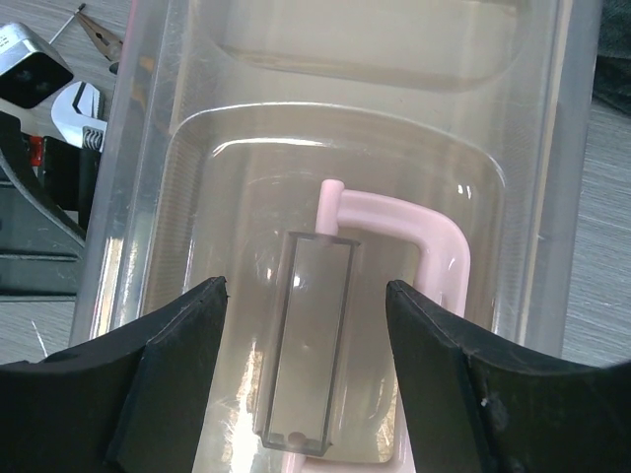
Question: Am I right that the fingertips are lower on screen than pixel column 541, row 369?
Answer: No.

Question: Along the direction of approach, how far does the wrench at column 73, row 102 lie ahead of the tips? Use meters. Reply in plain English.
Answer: The approach-axis offset between the TCP and the wrench at column 73, row 102 is 0.250 meters.

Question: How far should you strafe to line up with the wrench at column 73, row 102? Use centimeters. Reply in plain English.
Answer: Taken left-right from the claw, the wrench at column 73, row 102 is located 22.2 centimeters to the left.

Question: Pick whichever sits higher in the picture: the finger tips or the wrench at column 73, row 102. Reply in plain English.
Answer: In the picture, the wrench at column 73, row 102 appears higher than the finger tips.

